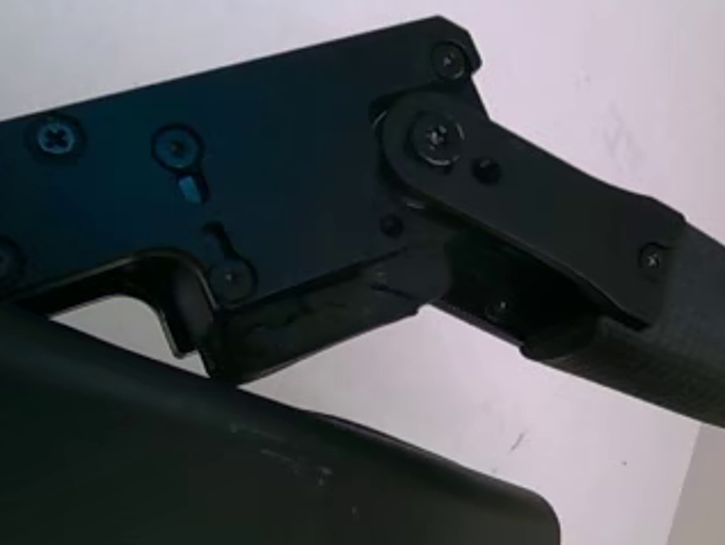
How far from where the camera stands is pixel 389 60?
0.274 ft

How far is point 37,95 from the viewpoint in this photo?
0.648 ft

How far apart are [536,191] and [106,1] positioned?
150mm

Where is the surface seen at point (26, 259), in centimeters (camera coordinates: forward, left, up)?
(7.4, 2.6, 0.1)

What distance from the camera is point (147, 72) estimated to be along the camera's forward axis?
0.701ft

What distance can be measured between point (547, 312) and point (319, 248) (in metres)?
0.03

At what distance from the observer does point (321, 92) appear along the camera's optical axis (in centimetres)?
8.1

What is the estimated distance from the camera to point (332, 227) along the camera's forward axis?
0.08 meters

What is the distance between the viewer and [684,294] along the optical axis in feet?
0.29

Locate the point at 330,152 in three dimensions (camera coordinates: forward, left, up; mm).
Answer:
(81, 3, 11)

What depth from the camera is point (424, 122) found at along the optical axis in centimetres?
8.2

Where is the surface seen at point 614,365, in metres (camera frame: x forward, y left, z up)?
(0.090, -0.026, -0.010)

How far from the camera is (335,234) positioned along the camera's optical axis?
0.262ft

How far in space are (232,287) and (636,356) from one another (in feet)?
0.13

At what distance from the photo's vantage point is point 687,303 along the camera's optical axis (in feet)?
0.29
